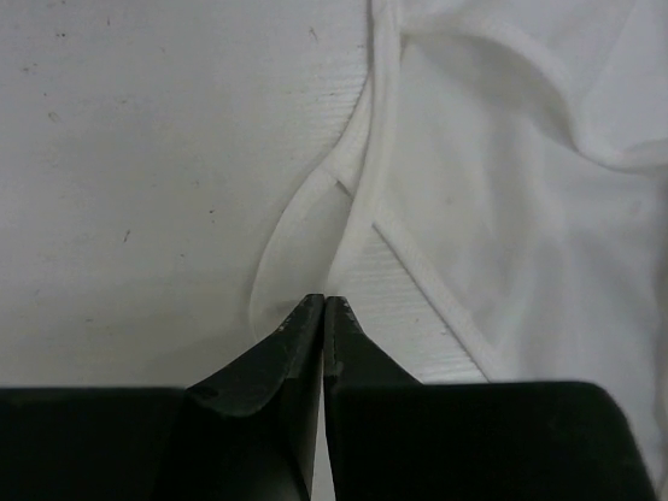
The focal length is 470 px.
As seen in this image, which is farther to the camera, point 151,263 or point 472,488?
point 151,263

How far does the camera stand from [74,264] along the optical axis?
15.8 centimetres

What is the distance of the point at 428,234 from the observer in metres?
0.166

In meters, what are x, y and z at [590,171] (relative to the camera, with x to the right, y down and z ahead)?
(0.093, -0.029, 0.168)

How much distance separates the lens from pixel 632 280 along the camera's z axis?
172 millimetres

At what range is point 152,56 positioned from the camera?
155 mm

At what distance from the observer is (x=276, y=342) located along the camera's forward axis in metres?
0.102

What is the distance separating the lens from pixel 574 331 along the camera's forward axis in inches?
6.78

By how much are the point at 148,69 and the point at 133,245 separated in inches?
2.31

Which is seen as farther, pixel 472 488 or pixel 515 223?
pixel 515 223

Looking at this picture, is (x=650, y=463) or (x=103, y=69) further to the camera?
(x=650, y=463)

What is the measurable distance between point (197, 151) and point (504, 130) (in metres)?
0.107

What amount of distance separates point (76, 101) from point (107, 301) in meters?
0.067

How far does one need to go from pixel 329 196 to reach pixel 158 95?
0.216 feet

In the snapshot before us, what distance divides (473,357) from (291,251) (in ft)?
0.251

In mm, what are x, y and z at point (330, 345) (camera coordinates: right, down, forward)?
(-1, 20, 101)

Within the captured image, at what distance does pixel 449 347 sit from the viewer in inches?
6.67

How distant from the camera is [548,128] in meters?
0.166

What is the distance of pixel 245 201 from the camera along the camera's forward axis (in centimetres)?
16.1

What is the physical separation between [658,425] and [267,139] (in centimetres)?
18.3

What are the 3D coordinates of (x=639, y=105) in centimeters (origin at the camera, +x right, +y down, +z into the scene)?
(11.0, -5.3, 16.8)

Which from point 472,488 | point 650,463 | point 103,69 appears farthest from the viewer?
point 650,463

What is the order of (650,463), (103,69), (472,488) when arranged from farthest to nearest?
(650,463) > (103,69) > (472,488)
